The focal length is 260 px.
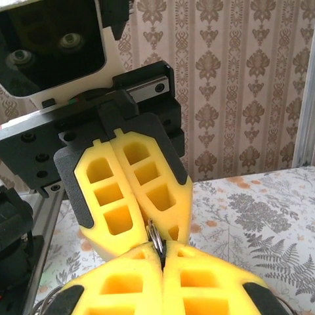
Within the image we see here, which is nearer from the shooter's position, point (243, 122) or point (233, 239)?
point (233, 239)

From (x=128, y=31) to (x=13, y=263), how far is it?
524mm

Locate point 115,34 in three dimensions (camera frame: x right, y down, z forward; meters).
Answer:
(-0.017, -0.052, 0.107)

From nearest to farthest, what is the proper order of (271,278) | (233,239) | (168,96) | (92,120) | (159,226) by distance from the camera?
(159,226)
(92,120)
(168,96)
(271,278)
(233,239)

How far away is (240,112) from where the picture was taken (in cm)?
72.7

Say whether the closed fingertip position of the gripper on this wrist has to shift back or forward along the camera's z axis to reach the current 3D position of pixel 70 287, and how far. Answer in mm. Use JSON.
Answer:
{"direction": "back", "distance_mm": 30}

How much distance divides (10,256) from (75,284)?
370 mm

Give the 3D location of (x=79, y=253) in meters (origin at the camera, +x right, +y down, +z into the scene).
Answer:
(-0.139, 0.171, 0.455)

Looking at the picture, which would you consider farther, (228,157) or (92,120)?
(228,157)

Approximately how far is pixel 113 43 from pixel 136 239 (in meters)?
0.09

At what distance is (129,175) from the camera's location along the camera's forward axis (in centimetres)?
11.4

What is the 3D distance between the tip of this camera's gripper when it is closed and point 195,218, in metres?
0.46

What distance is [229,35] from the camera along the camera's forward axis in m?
0.65

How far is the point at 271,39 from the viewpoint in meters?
0.67

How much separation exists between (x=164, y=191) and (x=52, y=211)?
0.54 m

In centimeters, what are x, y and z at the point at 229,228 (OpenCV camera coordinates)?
(14.2, 13.8, 50.0)

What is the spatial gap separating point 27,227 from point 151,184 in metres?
0.33

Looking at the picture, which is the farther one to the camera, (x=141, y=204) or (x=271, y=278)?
(x=271, y=278)

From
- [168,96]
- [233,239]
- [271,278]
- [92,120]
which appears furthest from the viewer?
[233,239]

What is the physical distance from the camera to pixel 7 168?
2.145ft

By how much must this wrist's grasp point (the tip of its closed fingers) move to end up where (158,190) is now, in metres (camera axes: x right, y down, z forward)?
(-0.001, -0.021, 0.020)

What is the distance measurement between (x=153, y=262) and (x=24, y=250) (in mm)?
442

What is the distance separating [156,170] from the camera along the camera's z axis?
119 millimetres

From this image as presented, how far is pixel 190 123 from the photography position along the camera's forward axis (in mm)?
711

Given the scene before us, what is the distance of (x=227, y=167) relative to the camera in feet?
2.57

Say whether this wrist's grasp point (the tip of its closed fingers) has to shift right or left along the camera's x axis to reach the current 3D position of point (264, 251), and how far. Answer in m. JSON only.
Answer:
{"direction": "right", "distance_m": 0.182}

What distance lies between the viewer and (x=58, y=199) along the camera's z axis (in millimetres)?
632
